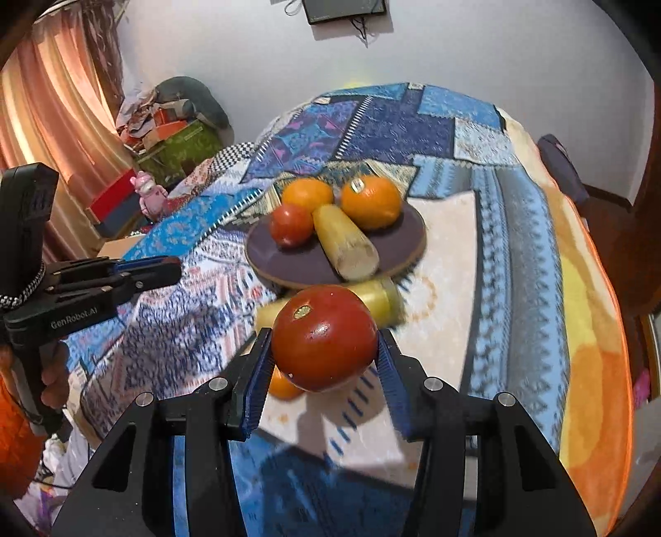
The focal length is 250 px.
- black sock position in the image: not in this picture
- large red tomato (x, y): x=324, y=337
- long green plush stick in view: NO
